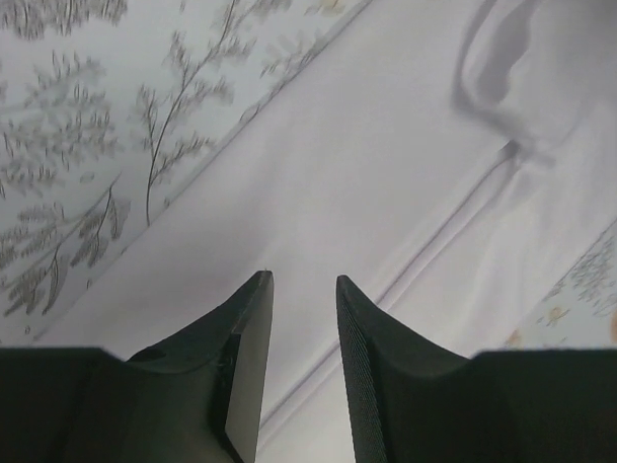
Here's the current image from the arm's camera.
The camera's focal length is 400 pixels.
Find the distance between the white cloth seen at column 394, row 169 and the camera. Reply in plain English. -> I'd estimate 215 millimetres.
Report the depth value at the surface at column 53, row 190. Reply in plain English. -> Close to 164 millimetres.
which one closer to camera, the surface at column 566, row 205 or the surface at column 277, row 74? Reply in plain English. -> It's the surface at column 277, row 74.
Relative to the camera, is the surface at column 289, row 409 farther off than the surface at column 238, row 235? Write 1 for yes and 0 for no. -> 1
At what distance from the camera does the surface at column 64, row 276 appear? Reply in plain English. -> Estimated at 173 millimetres.
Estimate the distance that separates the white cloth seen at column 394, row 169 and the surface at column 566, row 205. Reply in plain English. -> Best guess: 138 millimetres.
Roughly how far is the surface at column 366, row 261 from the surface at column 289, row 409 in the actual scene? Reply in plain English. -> approx 99 millimetres
